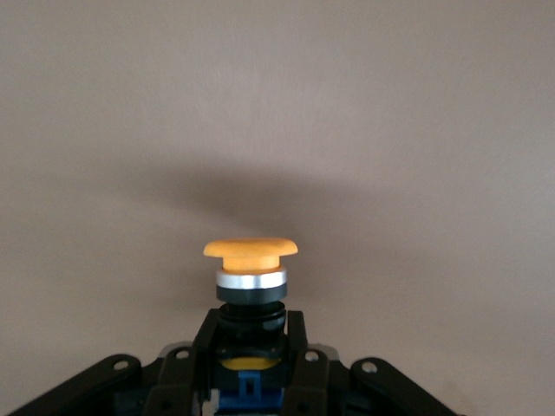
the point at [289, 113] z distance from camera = 258 mm.
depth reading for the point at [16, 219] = 262 mm.
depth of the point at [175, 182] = 263 mm.
